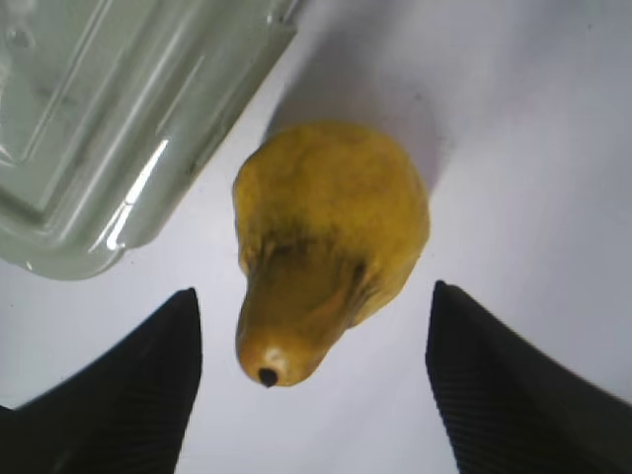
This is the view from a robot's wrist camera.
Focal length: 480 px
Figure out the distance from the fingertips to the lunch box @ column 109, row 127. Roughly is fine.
~3 inches
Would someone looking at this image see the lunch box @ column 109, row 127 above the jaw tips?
yes
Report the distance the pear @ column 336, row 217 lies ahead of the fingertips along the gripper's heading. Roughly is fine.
~1 inch
